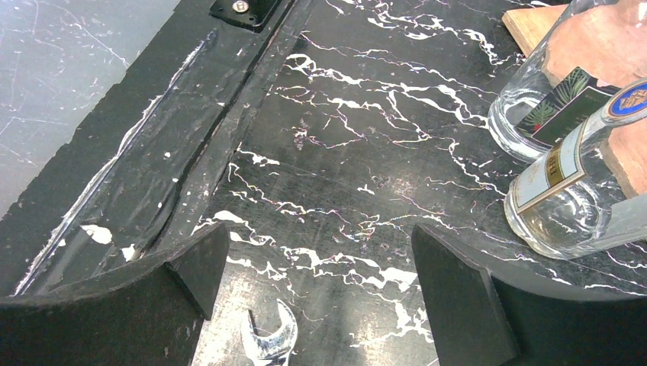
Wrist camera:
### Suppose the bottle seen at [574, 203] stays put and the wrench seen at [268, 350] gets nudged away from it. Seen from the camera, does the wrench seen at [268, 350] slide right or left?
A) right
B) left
B)

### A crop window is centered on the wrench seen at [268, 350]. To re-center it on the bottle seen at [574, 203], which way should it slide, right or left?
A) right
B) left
A)

